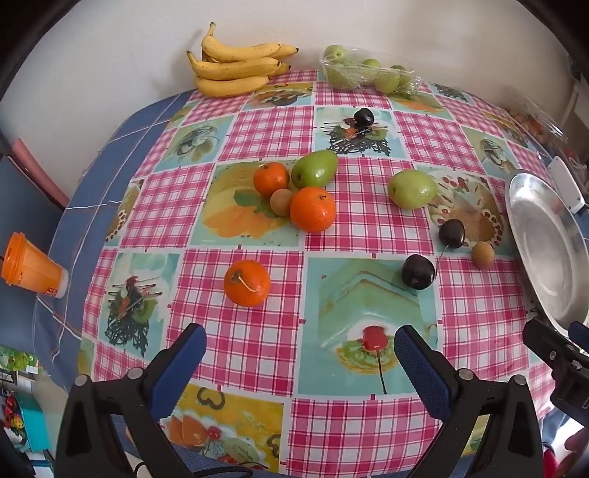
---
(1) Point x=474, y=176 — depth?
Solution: 21.9 cm
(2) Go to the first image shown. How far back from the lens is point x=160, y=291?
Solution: 20.2 cm
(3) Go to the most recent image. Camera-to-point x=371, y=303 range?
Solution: 17.7 cm
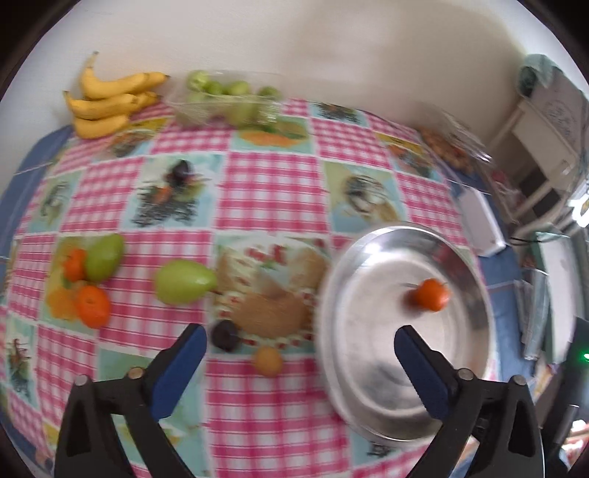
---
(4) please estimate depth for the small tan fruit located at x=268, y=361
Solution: 16.2 cm
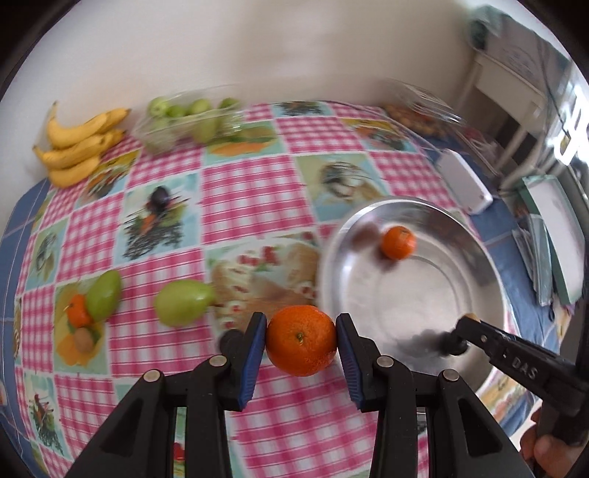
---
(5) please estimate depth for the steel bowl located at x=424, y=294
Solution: 22.0 cm
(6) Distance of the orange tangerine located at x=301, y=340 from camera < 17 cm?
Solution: Yep
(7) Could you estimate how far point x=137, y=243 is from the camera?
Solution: 21.8 cm
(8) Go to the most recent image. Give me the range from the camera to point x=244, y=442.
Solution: 14.1 cm
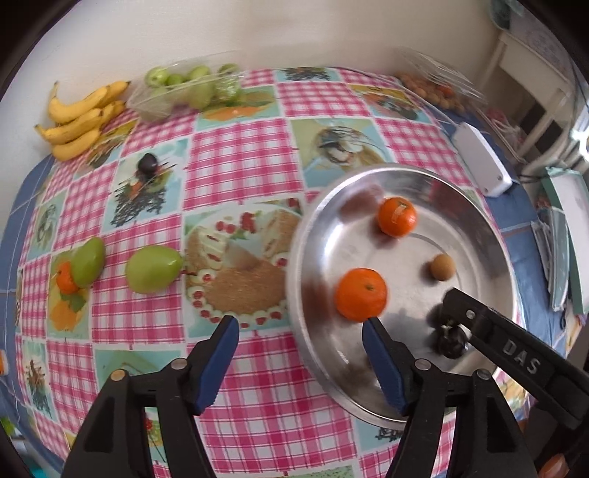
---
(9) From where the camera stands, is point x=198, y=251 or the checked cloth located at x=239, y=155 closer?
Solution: Point x=198, y=251
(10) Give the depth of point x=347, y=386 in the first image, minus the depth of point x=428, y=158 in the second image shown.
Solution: -21.9 cm
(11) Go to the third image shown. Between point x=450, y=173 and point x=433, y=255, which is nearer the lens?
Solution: Point x=433, y=255
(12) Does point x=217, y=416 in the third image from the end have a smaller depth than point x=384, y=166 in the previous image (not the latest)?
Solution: Yep
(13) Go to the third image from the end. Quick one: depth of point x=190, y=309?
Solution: 18.6 cm
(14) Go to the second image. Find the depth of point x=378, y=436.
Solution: 13.5 cm
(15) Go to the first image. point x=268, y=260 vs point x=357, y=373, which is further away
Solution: Point x=268, y=260
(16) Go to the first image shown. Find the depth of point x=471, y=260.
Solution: 18.1 cm
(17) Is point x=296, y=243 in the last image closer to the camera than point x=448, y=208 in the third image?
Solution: Yep
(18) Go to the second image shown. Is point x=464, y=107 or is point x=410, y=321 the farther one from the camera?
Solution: Point x=464, y=107
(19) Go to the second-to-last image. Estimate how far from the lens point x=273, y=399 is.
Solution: 16.4 cm
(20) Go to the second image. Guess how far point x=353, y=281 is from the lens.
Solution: 22.3 cm
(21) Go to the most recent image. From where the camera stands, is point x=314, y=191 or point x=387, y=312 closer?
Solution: Point x=387, y=312
